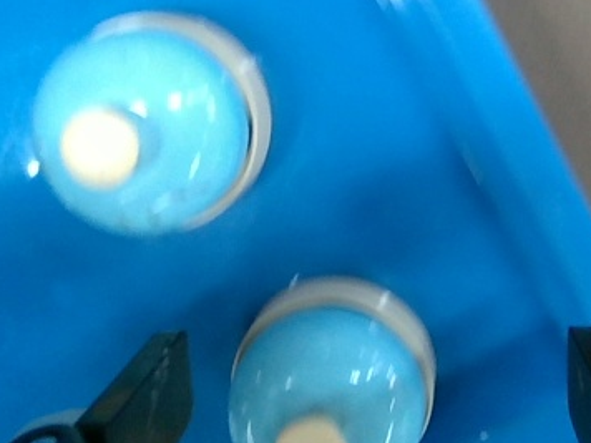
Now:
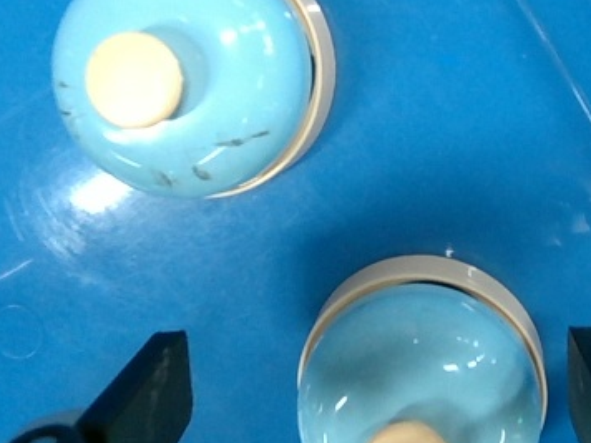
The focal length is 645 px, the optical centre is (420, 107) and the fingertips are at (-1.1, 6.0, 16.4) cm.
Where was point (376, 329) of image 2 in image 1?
[294, 342]
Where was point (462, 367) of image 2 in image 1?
[361, 373]
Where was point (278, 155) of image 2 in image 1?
[219, 199]
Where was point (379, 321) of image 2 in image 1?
[297, 335]
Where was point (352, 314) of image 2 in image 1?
[277, 328]
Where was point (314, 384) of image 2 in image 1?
[242, 384]
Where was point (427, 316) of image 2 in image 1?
[335, 332]
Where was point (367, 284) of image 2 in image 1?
[291, 301]
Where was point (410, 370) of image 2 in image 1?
[318, 377]
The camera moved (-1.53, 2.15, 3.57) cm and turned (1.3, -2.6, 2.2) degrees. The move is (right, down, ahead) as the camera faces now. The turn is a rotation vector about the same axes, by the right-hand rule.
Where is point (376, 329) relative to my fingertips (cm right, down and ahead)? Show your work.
Match in image 1: (294, 342)
Lens distortion: small
With the camera's turn undone = (294, 342) rotated by (-1.3, 2.6, -2.2) degrees = (333, 361)
Parallax in x = 333 - 376 = -43 px
Pixels from centre = 333 - 420 = -87 px
Depth = (focal length * move right - pixels from centre * move ahead) / parallax = (645 * (-1.53) - (-87) * 3.57) / (-43) = (-986.85 - (-310.59)) / (-43) = -676.26 / (-43) = 15.7 cm
Right of the camera = (x - centre x) * depth / focal length = (376 - 420) * 15.7 / 645 = -1.1 cm
Down from the camera = (y - centre y) * depth / focal length = (329 - 107) * 15.7 / 645 = 5.4 cm
Offset = (right, down, depth) - fingertips = (-1.1, 5.4, 15.7) - (-1.1, 6.0, 16.4) = (0.0, -0.6, -0.7) cm
Between the fingers? yes
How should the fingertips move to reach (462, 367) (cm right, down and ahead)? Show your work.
Match in image 1: (361, 373)
Lens distortion: small
With the camera's turn undone = (361, 373) rotated by (-1.3, 2.6, -2.2) degrees = (401, 391)
Parallax in x = 401 - 462 = -61 px
Pixels from centre = 401 - 420 = -19 px
Depth = (focal length * move right - pixels from centre * move ahead) / parallax = (645 * (-1.53) - (-19) * 3.57) / (-61) = (-986.85 - (-67.83)) / (-61) = -919.02 / (-61) = 15.1 cm
Right of the camera = (x - centre x) * depth / focal length = (462 - 420) * 15.1 / 645 = 1.0 cm
Down from the camera = (y - centre y) * depth / focal length = (367 - 107) * 15.1 / 645 = 6.1 cm
Offset = (right, down, depth) - fingertips = (1.0, 6.1, 15.1) - (-1.1, 6.0, 16.4) = (2.1, 0.1, -1.3) cm
Between the fingers? maybe
